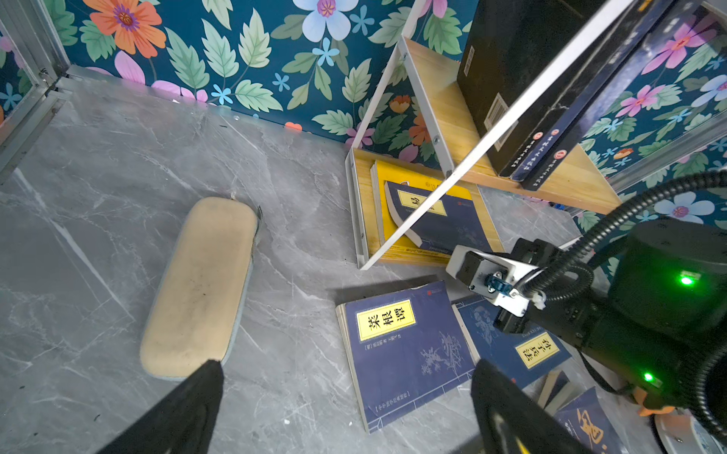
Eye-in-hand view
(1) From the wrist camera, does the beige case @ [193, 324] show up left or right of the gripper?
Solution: left
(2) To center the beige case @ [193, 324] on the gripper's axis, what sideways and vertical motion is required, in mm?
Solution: left: 136 mm / down: 85 mm
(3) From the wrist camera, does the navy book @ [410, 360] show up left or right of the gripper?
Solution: right
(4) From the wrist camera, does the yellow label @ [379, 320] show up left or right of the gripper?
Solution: right
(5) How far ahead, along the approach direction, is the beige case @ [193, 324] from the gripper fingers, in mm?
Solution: 108 mm
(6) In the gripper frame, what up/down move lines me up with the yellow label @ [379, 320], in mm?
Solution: down: 156 mm
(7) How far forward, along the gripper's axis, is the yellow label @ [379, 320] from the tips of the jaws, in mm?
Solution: 181 mm
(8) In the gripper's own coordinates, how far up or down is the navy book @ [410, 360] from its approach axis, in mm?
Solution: down: 200 mm
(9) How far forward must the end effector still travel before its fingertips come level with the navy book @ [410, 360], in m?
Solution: 0.160 m
